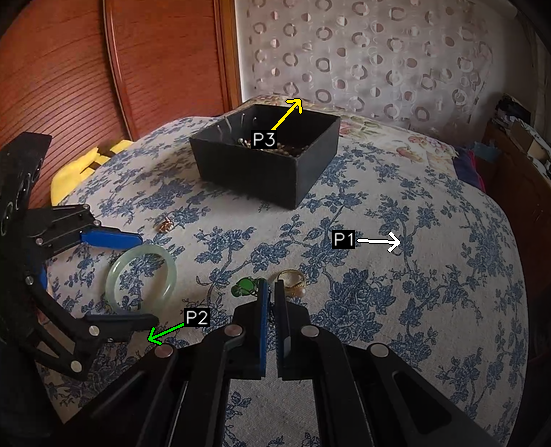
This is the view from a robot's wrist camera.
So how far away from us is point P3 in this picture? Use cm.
Approx. 133.6 cm.
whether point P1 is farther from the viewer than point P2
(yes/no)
Yes.
